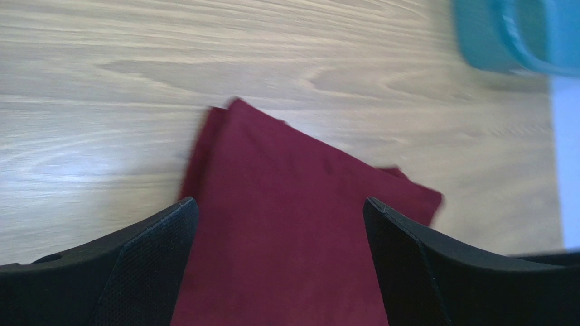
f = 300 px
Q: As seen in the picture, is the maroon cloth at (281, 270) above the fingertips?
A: no
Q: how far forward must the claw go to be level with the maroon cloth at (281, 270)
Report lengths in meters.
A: 0.027 m
